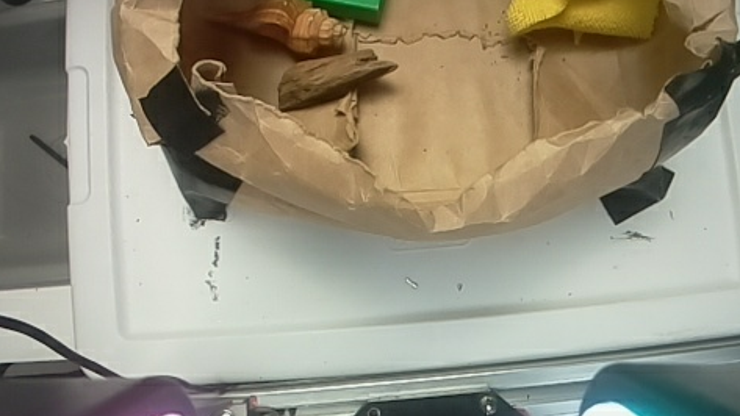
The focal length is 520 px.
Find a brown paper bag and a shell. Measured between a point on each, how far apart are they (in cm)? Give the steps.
Brown paper bag: pixel (492, 133), depth ~ 29.8 cm
Shell: pixel (287, 19), depth ~ 27.5 cm
Gap in the image plane ~ 12.9 cm
Depth gap = 29.8 - 27.5 = 2.3 cm
Straight-line distance = sqrt(gap in the image plane**2 + depth gap**2) = sqrt(12.9**2 + 2.3**2) = 13.1 cm
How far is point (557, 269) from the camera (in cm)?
29.0
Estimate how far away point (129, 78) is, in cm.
18.8
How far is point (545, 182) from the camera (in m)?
0.168
